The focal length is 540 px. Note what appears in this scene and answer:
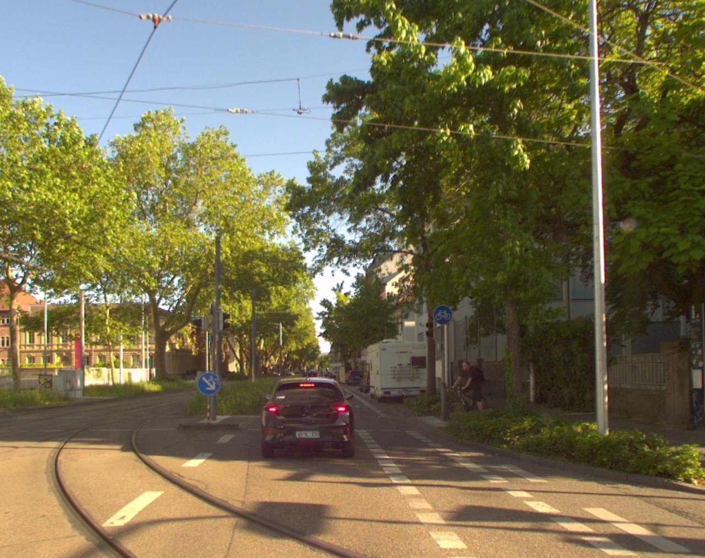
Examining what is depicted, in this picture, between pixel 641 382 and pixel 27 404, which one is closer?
pixel 641 382

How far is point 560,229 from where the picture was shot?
14218 millimetres

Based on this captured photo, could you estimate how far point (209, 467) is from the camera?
8180 mm

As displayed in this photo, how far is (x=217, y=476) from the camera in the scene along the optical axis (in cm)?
734

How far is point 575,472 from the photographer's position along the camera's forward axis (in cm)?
842

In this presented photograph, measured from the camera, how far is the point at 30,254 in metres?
26.3

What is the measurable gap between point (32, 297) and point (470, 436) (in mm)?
26200

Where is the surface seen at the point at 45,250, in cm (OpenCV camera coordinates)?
(-1615, -146, 2740)

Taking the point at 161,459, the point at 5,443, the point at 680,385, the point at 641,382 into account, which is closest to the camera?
the point at 161,459

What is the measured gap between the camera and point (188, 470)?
7.83 meters

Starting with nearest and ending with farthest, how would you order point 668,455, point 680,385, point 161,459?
point 668,455 → point 161,459 → point 680,385

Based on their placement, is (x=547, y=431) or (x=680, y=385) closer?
(x=547, y=431)

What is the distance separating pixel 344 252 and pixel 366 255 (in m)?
1.48

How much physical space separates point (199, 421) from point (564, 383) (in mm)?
12030

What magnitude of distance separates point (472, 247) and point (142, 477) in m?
8.56

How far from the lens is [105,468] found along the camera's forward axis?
316 inches

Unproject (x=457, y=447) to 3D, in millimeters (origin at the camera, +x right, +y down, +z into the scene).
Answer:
(2187, 3489, 11095)

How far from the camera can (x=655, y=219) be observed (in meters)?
12.7

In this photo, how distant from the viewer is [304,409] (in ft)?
28.8

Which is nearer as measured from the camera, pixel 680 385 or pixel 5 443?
pixel 5 443

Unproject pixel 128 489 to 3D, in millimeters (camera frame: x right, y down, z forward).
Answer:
(-2956, 2705, 6529)

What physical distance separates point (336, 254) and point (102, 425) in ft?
38.0

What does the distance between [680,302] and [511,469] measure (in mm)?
10188
